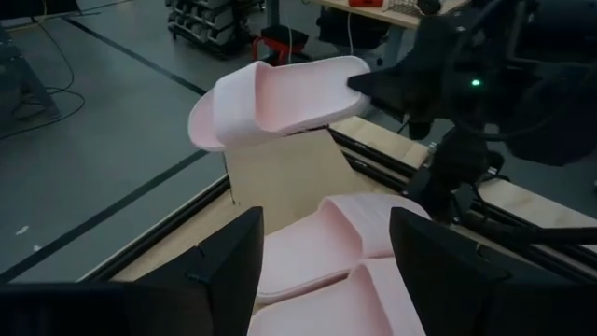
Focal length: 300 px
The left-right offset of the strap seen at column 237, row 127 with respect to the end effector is 0.079 metres to the left.
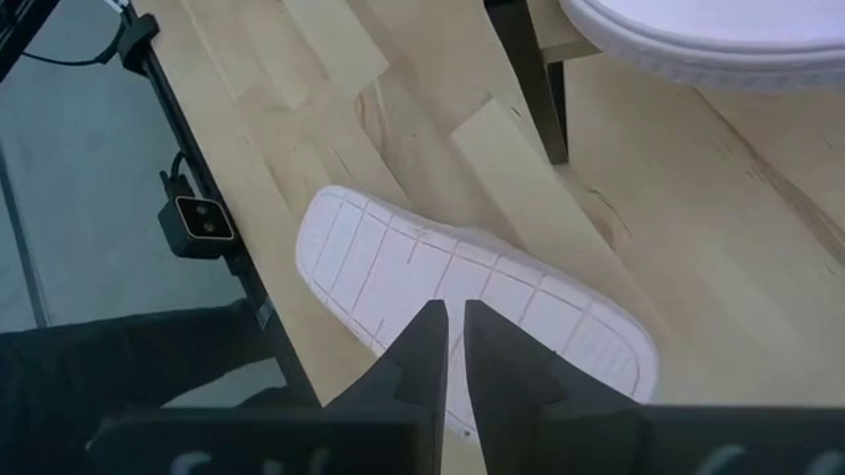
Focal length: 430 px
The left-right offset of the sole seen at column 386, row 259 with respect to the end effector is 0.031 metres to the left.
